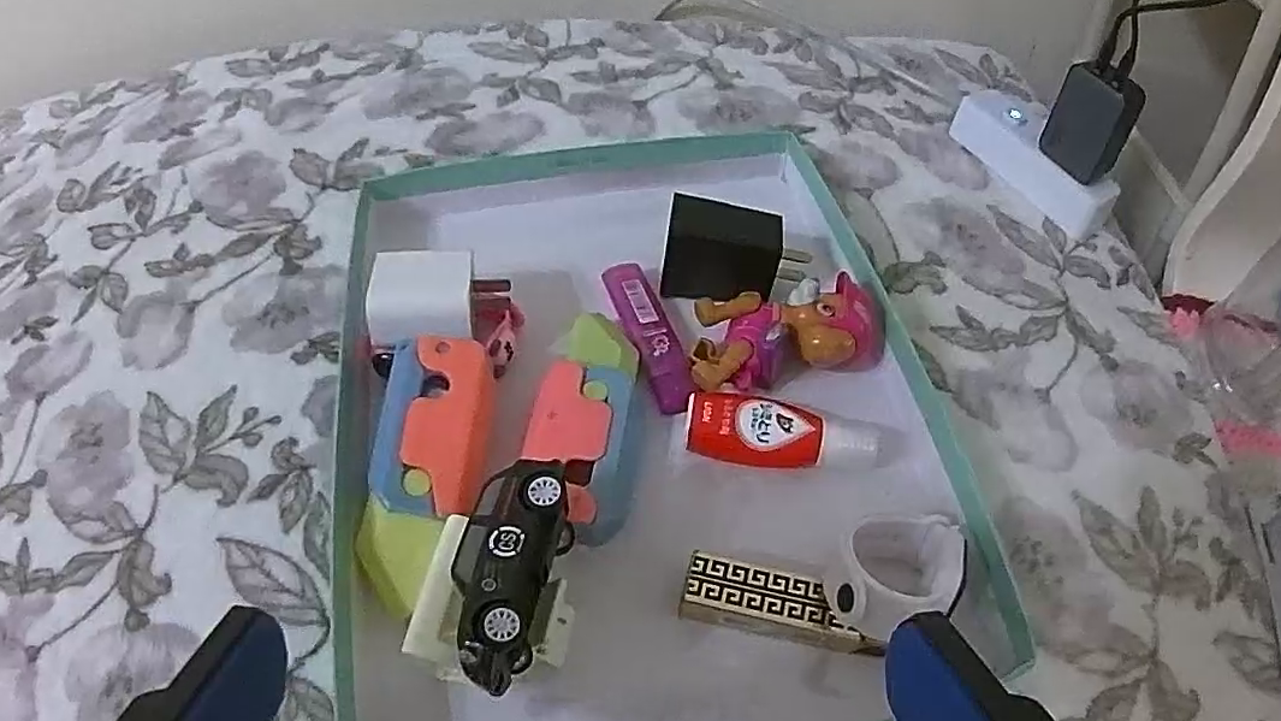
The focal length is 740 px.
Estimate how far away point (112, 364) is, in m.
0.337
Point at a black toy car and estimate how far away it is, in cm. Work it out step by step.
Position in the image: (510, 562)
Edge pixels: (454, 557), (556, 585)
Span in pixels = √((556 − 454)² + (585 − 557)²) = 106 px
Physical span ≈ 3.2 cm
Depth = focal length × physical span ÷ span in pixels = 740 × 3.2 ÷ 106 = 22.3 cm
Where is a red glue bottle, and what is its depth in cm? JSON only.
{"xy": [760, 431], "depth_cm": 27.3}
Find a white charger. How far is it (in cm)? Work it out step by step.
Position in the image: (420, 293)
Edge pixels: (366, 299), (470, 297)
Span in pixels = √((470 − 366)² + (299 − 297)²) = 104 px
Physical span ≈ 4.2 cm
Depth = focal length × physical span ÷ span in pixels = 740 × 4.2 ÷ 104 = 29.9 cm
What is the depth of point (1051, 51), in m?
0.508
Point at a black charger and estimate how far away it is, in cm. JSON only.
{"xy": [724, 246], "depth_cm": 30.9}
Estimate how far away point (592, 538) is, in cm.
26.5
